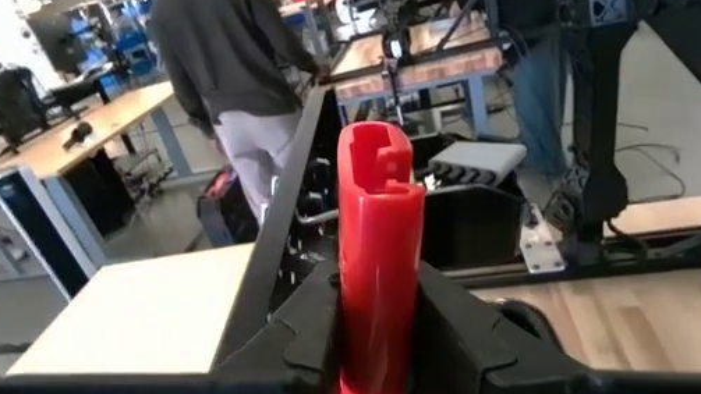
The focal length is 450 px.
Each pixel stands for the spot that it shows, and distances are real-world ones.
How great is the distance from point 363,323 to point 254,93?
61.18 inches

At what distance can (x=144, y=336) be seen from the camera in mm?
960

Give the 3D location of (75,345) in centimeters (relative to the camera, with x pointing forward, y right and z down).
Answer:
(100.5, -63.0, 34.2)

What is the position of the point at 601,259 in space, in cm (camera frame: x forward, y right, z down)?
(67.1, 37.0, 9.3)

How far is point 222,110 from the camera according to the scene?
1.59m

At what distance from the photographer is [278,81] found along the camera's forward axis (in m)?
1.57

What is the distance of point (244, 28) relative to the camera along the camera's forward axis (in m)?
1.47

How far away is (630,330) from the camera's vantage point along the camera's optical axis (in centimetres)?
58.5

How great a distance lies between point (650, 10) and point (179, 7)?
4.511ft

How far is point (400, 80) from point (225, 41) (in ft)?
2.33

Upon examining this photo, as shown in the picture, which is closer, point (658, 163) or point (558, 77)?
point (558, 77)

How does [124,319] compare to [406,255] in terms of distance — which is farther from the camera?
[124,319]

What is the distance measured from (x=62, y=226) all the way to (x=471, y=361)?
7.751 ft

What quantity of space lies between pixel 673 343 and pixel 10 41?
478.5cm

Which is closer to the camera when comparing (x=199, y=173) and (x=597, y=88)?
(x=597, y=88)

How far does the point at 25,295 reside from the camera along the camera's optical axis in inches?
120.43

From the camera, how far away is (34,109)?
3.00 metres

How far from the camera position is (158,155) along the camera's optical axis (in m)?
4.31

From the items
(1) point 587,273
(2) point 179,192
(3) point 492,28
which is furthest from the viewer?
(2) point 179,192

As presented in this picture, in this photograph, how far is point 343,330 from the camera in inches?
3.21

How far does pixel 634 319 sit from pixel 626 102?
3.10m

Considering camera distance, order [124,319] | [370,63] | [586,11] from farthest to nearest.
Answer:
1. [370,63]
2. [124,319]
3. [586,11]

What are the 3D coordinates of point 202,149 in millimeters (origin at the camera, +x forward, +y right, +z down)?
(4525, -1494, -476)
